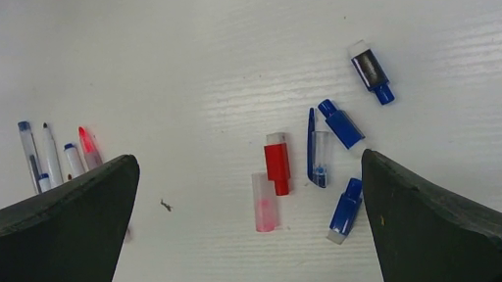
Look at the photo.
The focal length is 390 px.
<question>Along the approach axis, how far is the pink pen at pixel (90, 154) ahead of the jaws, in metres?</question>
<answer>About 0.102 metres.</answer>
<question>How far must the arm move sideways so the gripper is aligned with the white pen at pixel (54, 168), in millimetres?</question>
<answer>Left 178 millimetres.</answer>
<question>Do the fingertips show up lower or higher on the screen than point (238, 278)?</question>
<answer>Higher.</answer>
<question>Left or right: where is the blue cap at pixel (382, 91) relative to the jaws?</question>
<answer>Right.</answer>
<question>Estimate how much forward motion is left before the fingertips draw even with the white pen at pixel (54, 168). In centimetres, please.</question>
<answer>About 10.2 centimetres.</answer>
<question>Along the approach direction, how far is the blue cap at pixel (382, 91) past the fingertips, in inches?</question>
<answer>About 2.9 inches.</answer>
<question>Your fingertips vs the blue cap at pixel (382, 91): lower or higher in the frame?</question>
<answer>Lower.</answer>
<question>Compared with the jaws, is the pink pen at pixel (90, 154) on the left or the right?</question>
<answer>Left.</answer>
